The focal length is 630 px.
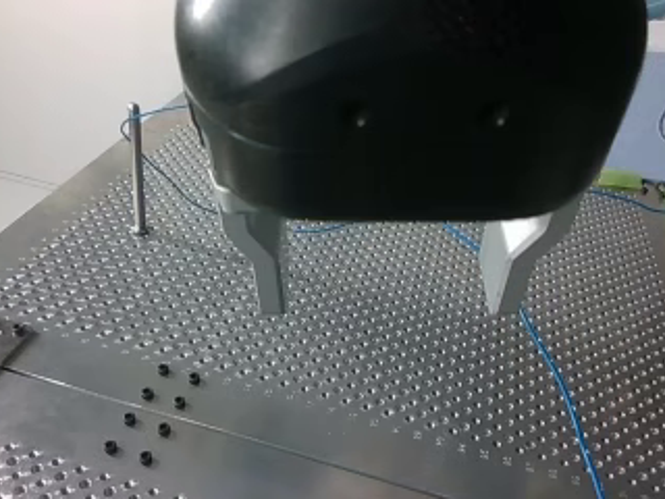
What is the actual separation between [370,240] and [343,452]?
0.33 metres

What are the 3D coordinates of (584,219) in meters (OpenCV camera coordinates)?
(0.370, -0.044, 0.924)

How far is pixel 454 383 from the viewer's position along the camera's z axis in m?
0.61

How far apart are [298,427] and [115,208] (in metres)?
0.39

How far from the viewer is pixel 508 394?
612 mm

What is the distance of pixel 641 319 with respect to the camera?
741mm

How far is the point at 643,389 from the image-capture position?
643 millimetres

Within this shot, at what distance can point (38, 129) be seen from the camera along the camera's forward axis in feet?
6.17

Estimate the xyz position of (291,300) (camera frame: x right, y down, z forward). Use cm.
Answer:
(-4.4, 5.5, 68.2)

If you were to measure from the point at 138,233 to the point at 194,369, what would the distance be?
22.7 centimetres

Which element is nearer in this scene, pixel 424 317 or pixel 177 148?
pixel 424 317

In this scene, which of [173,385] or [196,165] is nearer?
[173,385]

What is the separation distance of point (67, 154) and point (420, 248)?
1451 mm

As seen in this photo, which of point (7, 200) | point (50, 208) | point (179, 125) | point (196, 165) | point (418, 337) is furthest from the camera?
point (7, 200)

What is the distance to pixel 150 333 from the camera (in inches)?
24.14

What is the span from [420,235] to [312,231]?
0.468 ft

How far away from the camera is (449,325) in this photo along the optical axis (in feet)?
2.24

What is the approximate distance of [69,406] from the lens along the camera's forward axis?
0.53 meters

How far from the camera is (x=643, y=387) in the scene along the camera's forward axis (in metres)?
0.65

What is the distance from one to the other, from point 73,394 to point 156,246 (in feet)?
0.74

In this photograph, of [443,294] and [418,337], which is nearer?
[418,337]

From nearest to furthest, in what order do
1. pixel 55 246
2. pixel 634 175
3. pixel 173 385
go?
1. pixel 173 385
2. pixel 55 246
3. pixel 634 175

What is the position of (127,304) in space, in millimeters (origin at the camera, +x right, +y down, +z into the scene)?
(-207, 56, 642)
